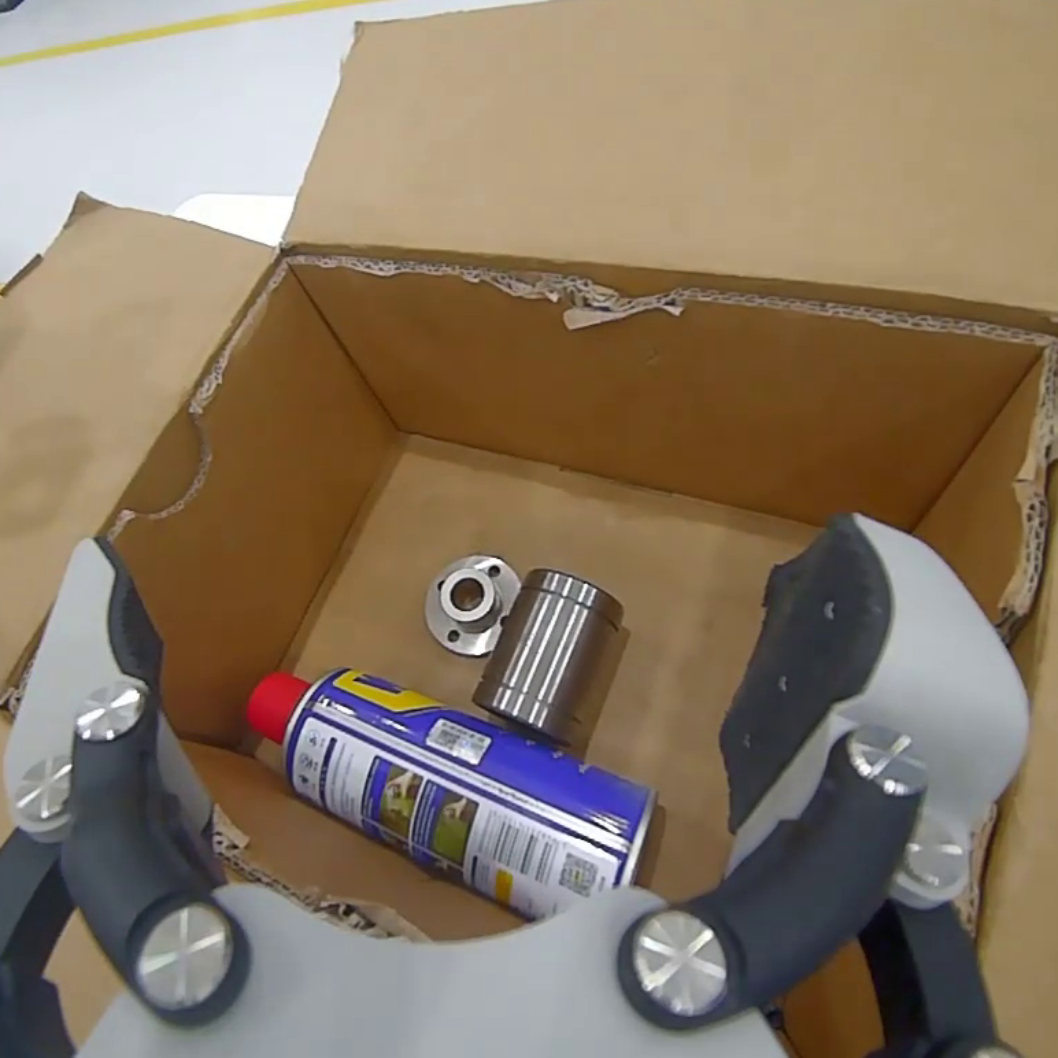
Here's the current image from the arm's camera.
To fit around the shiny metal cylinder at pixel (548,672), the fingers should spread 2 inches.
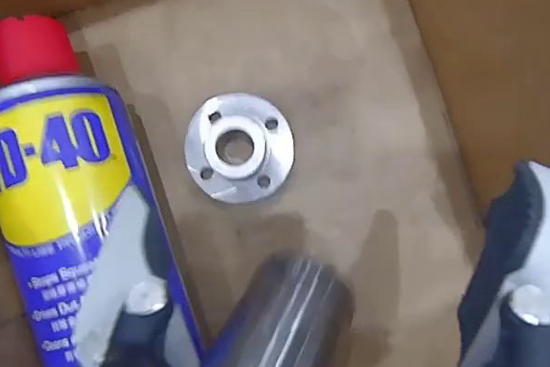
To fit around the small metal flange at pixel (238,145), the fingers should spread 2 inches.
